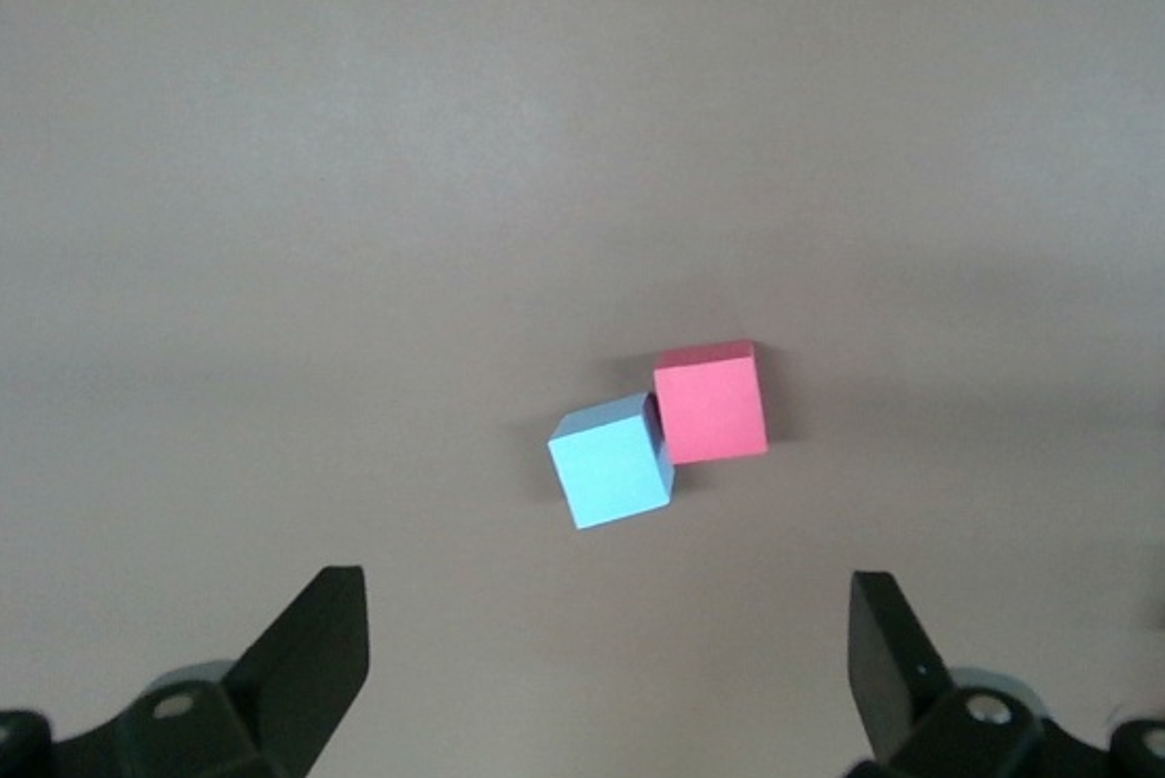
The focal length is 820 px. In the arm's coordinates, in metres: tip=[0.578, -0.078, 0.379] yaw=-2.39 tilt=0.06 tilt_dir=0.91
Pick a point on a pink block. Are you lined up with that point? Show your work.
Pink block: at (706, 382)
Spot straight below the gripper: (679, 347)
Error right in the picture ≈ 0.017 m
Error up in the picture ≈ -0.015 m
Picture right, in the arm's axes = (cos(yaw), sin(yaw)) = (cos(-2.39), sin(-2.39)) = (-0.731, -0.683)
Picture up, in the arm's axes = (-sin(yaw), cos(yaw)) = (0.683, -0.731)
Move = error right * picture right + error up * picture up = 0.017 * (-0.731, -0.683) + (-0.015) * (0.683, -0.731) = (-0.023, -0.001) m
Goal = tip + move = (0.578, -0.078) + (-0.023, -0.001) = (0.555, -0.079) m
Length of the move = sqrt((-0.023)^2 + (-0.001)^2) = 0.023 m
Lined up (within 0.02 m)? 0.023 >= 0.02, so no
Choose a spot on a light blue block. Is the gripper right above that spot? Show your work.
Light blue block: at (606, 448)
Spot straight below the gripper: (679, 347)
Error right in the picture ≈ -0.043 m
Error up in the picture ≈ -0.055 m
Picture right, in the arm's axes = (cos(yaw), sin(yaw)) = (cos(-2.39), sin(-2.39)) = (-0.731, -0.683)
Picture up, in the arm's axes = (-sin(yaw), cos(yaw)) = (0.683, -0.731)
Move = error right * picture right + error up * picture up = -0.043 * (-0.731, -0.683) + (-0.055) * (0.683, -0.731) = (-0.006, 0.070) m
Goal = tip + move = (0.578, -0.078) + (-0.006, 0.070) = (0.572, -0.008) m
Length of the move = sqrt((-0.006)^2 + 0.070^2) = 0.070 m
Lined up (within 0.02 m)? 0.070 >= 0.02, so no
